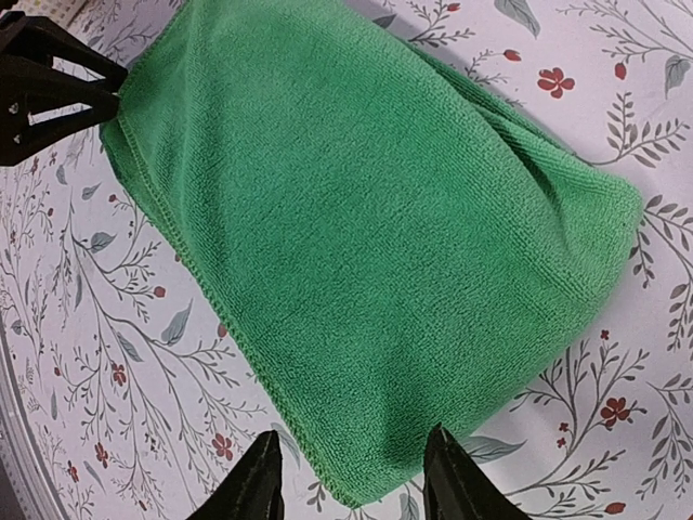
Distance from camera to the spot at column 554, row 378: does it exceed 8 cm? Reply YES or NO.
YES
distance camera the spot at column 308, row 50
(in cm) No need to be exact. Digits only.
15
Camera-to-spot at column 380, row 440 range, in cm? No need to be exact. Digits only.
12
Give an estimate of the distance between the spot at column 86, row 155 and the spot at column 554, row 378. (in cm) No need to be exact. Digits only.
33
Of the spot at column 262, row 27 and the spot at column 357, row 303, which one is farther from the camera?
spot at column 262, row 27
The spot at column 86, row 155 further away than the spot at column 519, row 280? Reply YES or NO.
YES
